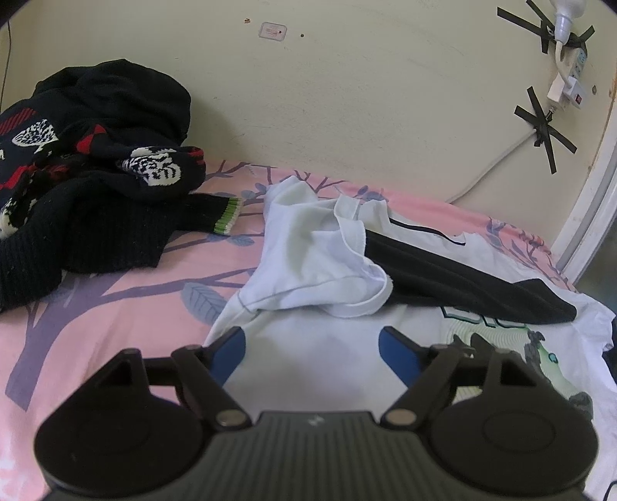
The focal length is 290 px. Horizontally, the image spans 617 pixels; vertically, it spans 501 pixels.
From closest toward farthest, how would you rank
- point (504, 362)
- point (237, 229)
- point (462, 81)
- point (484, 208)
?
point (504, 362)
point (237, 229)
point (462, 81)
point (484, 208)

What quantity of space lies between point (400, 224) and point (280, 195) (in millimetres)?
183

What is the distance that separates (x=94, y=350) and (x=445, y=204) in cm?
50.5

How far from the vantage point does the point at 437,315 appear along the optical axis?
21.7 centimetres

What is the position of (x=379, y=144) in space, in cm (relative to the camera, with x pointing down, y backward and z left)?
(-18.0, -39.6, -9.5)

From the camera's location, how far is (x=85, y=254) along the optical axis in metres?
0.154

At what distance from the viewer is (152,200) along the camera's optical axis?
0.637 feet

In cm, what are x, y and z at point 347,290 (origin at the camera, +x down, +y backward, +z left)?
(1.6, -18.1, -2.0)

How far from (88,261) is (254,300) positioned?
12.5 centimetres

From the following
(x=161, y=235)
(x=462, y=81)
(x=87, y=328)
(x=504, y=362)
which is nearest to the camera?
(x=504, y=362)

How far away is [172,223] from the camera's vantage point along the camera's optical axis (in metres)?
0.208

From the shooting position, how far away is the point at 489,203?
461 millimetres

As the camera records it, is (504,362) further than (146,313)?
No

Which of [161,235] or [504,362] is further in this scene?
[161,235]

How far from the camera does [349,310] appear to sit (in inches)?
7.36

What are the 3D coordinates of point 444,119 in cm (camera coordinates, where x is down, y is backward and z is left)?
(-22.5, -37.1, -19.8)

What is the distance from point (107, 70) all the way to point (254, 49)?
19.3cm

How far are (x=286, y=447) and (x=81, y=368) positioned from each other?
135mm

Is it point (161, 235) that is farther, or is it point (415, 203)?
point (415, 203)

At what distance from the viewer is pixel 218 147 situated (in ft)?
1.241

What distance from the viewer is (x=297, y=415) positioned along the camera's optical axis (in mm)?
60

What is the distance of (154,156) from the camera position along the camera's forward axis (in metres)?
0.196

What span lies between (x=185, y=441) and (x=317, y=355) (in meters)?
0.120
